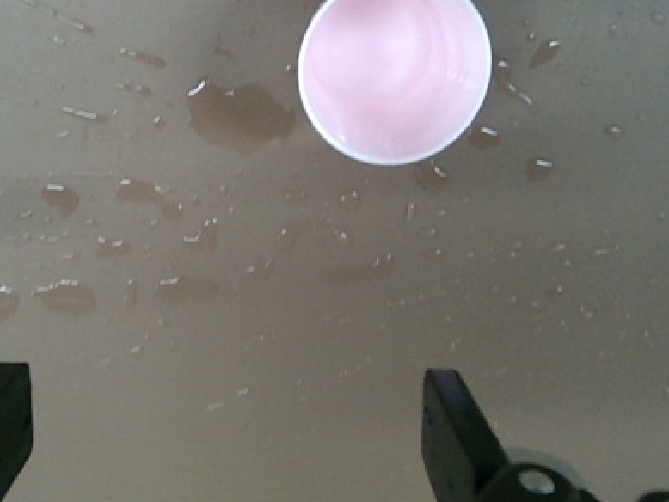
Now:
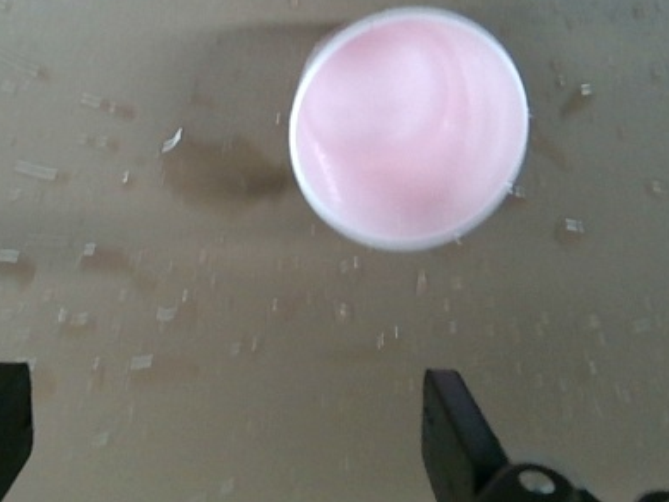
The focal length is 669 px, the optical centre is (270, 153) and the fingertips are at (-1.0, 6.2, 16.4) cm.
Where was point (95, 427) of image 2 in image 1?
[129, 336]
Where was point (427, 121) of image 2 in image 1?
[413, 66]
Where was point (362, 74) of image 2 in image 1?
[358, 27]
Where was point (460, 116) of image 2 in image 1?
[439, 61]
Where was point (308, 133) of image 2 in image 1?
[314, 79]
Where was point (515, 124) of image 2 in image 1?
[482, 66]
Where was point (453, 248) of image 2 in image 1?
[437, 180]
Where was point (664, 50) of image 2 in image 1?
[620, 9]
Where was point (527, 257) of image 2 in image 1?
[502, 189]
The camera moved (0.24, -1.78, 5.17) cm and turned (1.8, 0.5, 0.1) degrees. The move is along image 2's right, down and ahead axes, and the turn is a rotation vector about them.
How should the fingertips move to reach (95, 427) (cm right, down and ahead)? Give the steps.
In image 1: (129, 336)
Lens distortion: small
With the camera's turn undone = (129, 336) rotated by (-1.8, -0.5, -0.1) degrees = (122, 359)
Disparity in y = 359 − 427 = -68 px
Pixels from centre = 359 − 153 = 206 px
Depth = (focal length × move down − pixels from centre × move ahead) ÷ disparity = (669 × (-1.78) − 206 × 5.17) ÷ (-68) = (-1190.82 − 1065.02) ÷ (-68) = -2255.84 ÷ (-68) = 33.2 cm
Right of the camera = (x − centre x) × depth ÷ focal length = (95 − 270) × 33.2 ÷ 669 = -8.7 cm
Down from the camera = (y − centre y) × depth ÷ focal length = (427 − 153) × 33.2 ÷ 669 = 13.6 cm
Offset = (right, down, depth) − fingertips = (-8.7, 13.6, 33.2) − (-1.0, 6.2, 16.4) = (-7.7, 7.4, 16.8) cm
Between the fingers? no
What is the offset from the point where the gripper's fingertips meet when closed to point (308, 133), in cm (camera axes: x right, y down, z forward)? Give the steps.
In image 1: (314, 79)
Lens distortion: small
With the camera's turn undone = (314, 79) rotated by (-1.8, -0.5, -0.1) degrees = (308, 100)
Disparity in y = 100 − 133 = -33 px
Pixels from centre = 100 − 153 = -53 px
Depth = (focal length × move down − pixels from centre × move ahead) ÷ disparity = (669 × (-1.78) − (-53) × 5.17) ÷ (-33) = (-1190.82 − (-274.01)) ÷ (-33) = -916.81 ÷ (-33) = 27.8 cm
Right of the camera = (x − centre x) × depth ÷ focal length = (308 − 270) × 27.8 ÷ 669 = 1.6 cm
Down from the camera = (y − centre y) × depth ÷ focal length = (133 − 153) × 27.8 ÷ 669 = -0.8 cm
Offset = (right, down, depth) − fingertips = (1.6, -0.8, 27.8) − (-1.0, 6.2, 16.4) = (2.6, -7.0, 11.4) cm
Between the fingers? no
